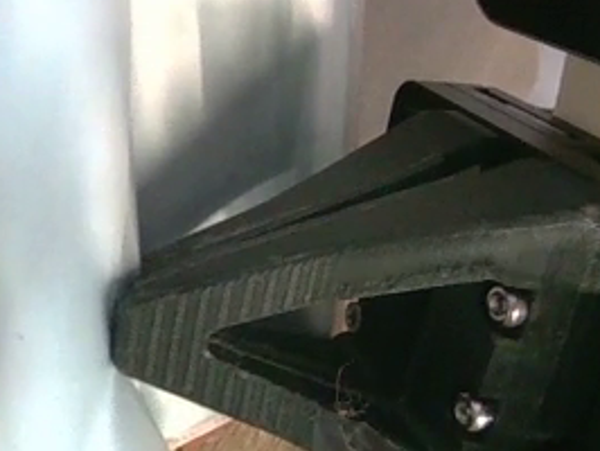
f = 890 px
**For this image, is the camera closer to the spot at 5,12 or not, when compared with the spot at 436,235? True or false?**
True

**What's the depth to the spot at 91,251? Report lengths in m. Answer in a sentence.**
The estimated depth of the spot at 91,251 from the camera is 0.127m.

**how far away is the spot at 107,102 from the camera in this shot
Report lengths in m. Answer in a sentence.**
From the lens, the spot at 107,102 is about 0.126m away.

**How far is the spot at 7,89 from where the picture was taken? Report lengths in m. Answer in a sentence.**
The spot at 7,89 lies at roughly 0.100m from the camera.

**The spot at 125,388 — depth? Report lengths in m. Answer in a sentence.**
The z-distance from the camera to the spot at 125,388 is 0.142m.

**I need the actual distance from the spot at 436,235 to the spot at 5,12, not the on-screen one. Report lengths in m. Tell me briefly.**
Straight-line distance, the spot at 436,235 to the spot at 5,12: 0.073m.

**What's the length of the vector from the spot at 589,348 to the spot at 107,102? Report lengths in m. Answer in a sentence.**
The spot at 589,348 and the spot at 107,102 are 0.087m apart.

**What's the camera's distance to the spot at 589,348? Report lengths in m. Answer in a sentence.**
The distance between the lens and the spot at 589,348 is 0.153m.

